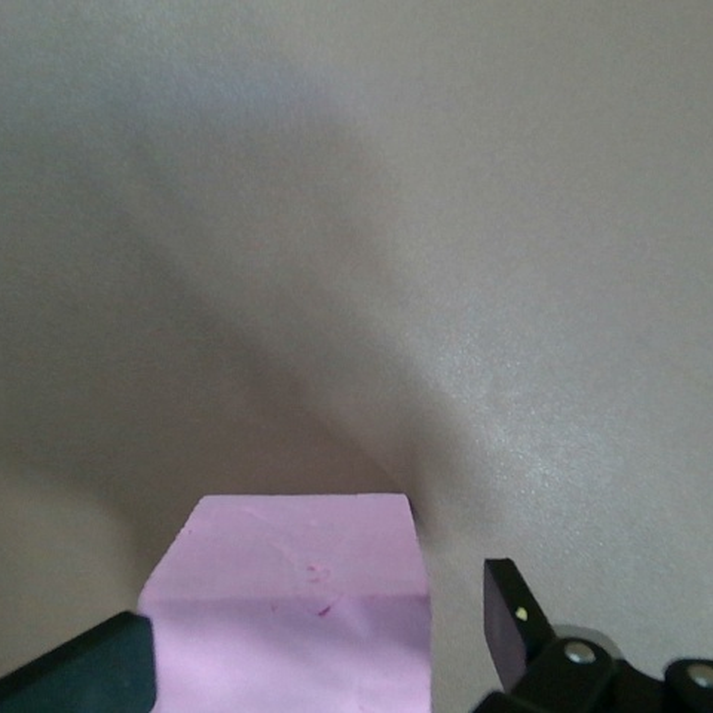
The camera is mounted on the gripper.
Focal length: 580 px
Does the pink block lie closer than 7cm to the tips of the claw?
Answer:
yes
